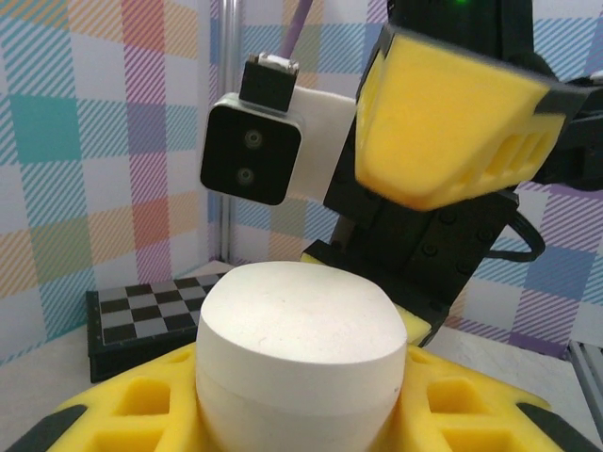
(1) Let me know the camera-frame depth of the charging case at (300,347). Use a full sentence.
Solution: The distance between the lens and the charging case at (300,347) is 2.2 in.
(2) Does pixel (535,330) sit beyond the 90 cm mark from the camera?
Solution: No.
